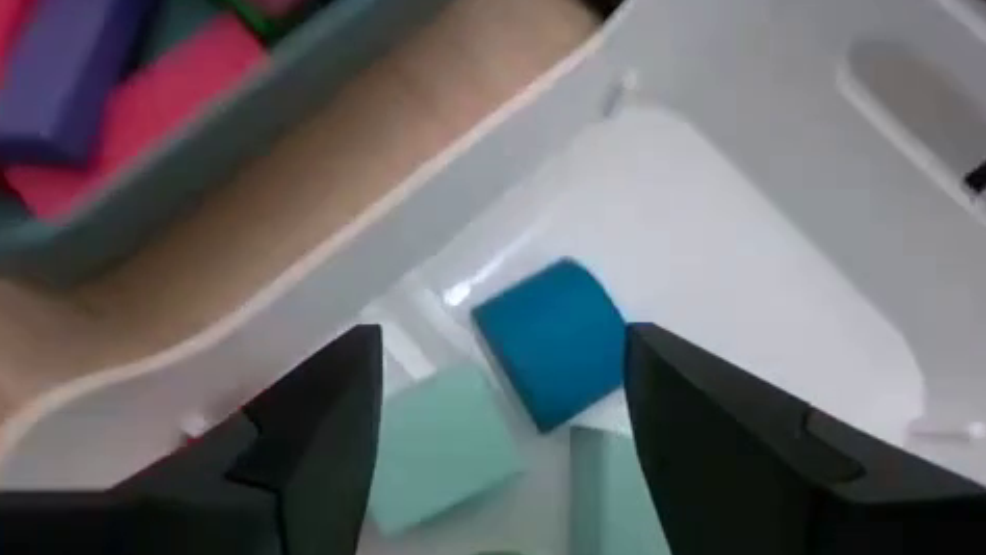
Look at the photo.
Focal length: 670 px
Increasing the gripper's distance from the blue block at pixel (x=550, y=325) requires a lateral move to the left.
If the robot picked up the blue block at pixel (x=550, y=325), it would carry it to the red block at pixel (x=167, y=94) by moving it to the left in the frame.
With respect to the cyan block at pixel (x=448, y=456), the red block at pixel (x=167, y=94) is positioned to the left in the frame.
